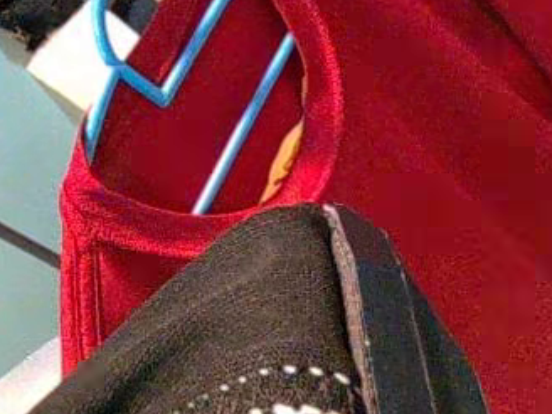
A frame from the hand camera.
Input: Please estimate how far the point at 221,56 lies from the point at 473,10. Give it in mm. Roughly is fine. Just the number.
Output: 175
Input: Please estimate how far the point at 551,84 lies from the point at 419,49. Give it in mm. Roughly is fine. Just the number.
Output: 130
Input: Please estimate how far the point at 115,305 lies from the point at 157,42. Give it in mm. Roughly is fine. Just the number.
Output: 124
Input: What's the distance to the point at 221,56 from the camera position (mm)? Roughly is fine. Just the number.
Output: 336
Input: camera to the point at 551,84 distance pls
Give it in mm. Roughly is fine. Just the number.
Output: 453
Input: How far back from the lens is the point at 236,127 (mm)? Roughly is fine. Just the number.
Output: 346
